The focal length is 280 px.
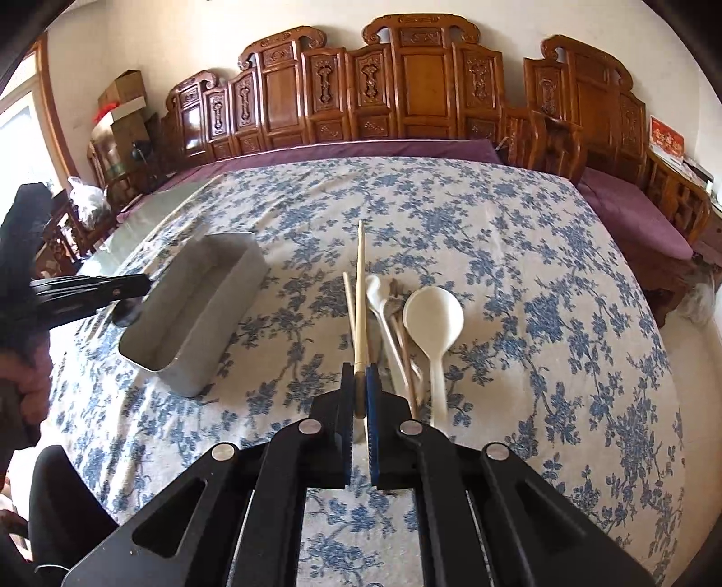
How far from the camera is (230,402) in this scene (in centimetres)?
23.3

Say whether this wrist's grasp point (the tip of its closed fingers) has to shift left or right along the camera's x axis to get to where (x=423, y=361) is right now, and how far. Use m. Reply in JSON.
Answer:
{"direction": "right", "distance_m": 0.056}

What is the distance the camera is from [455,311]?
0.811ft

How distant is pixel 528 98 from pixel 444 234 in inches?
42.65

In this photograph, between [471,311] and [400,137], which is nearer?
[471,311]

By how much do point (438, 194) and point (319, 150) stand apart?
2.785 feet

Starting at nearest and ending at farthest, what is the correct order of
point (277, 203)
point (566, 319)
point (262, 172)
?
point (566, 319), point (277, 203), point (262, 172)

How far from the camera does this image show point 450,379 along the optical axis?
0.22 metres

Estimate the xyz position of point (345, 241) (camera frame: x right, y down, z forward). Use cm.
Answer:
(-1.9, -8.7, 37.4)

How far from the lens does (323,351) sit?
260mm

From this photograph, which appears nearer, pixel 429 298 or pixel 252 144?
pixel 429 298

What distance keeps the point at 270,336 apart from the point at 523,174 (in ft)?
1.96

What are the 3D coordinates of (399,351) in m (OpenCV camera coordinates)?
(0.035, 0.040, 0.236)

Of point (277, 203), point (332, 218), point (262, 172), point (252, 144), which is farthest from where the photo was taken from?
point (252, 144)

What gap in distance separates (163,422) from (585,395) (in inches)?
16.49

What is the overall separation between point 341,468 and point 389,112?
1.32 m

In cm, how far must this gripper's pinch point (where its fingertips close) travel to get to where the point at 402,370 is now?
10.3

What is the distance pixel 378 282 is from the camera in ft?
0.92

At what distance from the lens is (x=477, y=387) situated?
215 mm

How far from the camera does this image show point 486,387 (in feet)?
0.70

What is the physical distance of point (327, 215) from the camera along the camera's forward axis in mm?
430

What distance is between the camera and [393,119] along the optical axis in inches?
40.73

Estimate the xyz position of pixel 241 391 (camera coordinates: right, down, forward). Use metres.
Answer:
(-0.112, 0.082, 0.240)

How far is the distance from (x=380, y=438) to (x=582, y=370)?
24.8 cm

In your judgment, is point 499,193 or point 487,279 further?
point 499,193

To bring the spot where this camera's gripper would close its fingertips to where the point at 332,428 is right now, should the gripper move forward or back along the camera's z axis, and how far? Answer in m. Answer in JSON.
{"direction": "back", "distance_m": 0.050}

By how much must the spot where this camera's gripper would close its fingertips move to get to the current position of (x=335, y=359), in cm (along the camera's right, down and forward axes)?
(-2.3, 1.4, 12.4)
